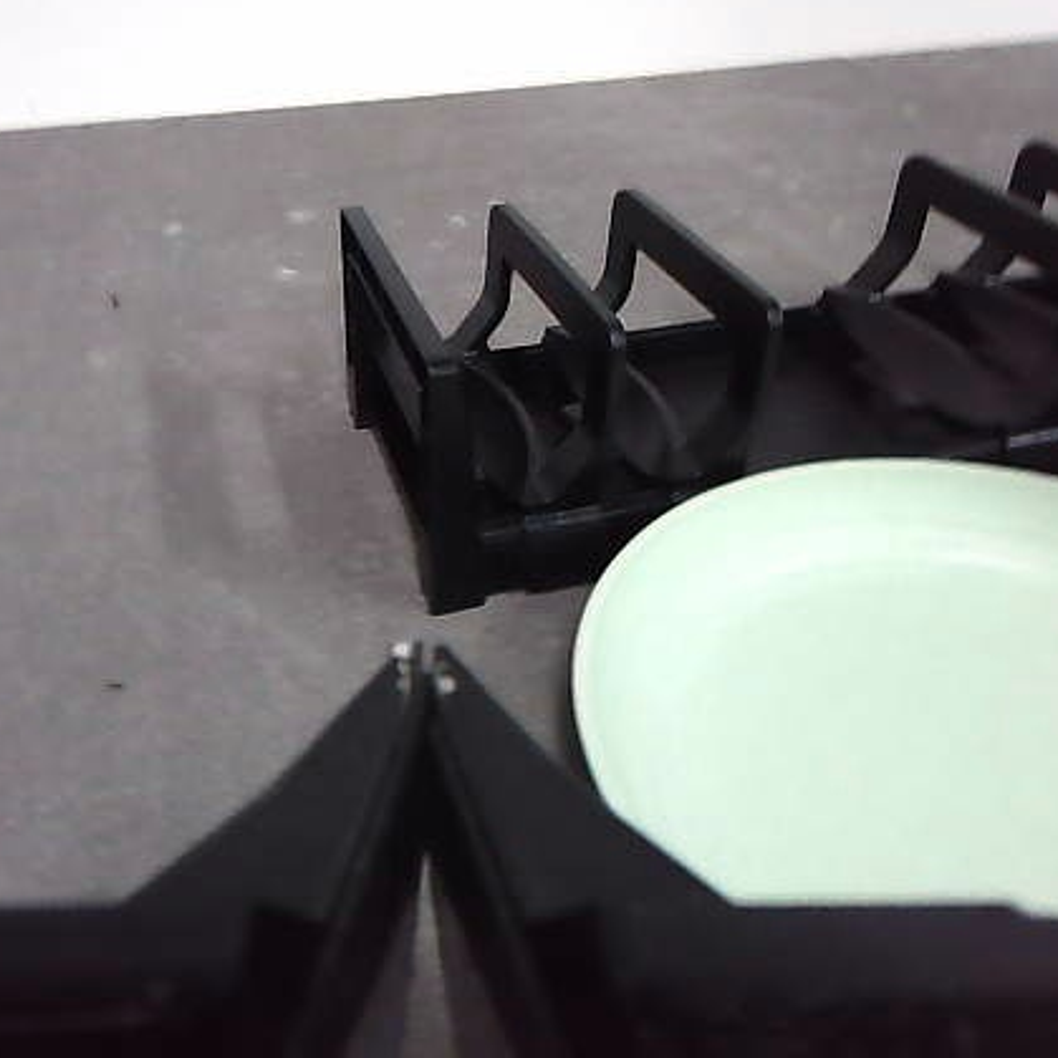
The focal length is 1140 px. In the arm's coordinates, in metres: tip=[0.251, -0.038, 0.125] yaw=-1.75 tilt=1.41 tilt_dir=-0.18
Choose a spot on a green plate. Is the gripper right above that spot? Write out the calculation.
Green plate: pixel (910, 705)
Going straight down, the gripper lands: below the picture
Offset right in the picture ≈ 0.123 m
Offset up in the picture ≈ 0.117 m
Picture right, in the arm's axes = (cos(yaw), sin(yaw)) = (cos(-1.75), sin(-1.75)) = (-0.178, -0.984)
Picture up, in the arm's axes = (-sin(yaw), cos(yaw)) = (0.984, -0.178)
Move = offset right × picture right + offset up × picture up = 0.123 × (-0.178, -0.984) + 0.117 × (0.984, -0.178) = (0.093, -0.142) m
Goal = tip + move = (0.251, -0.038) + (0.093, -0.142) = (0.344, -0.180) m
Length of the move = √(0.093² + (-0.142)²) = 0.170 m
Lined up (within 0.02 m)? 0.170 ≥ 0.02, so no
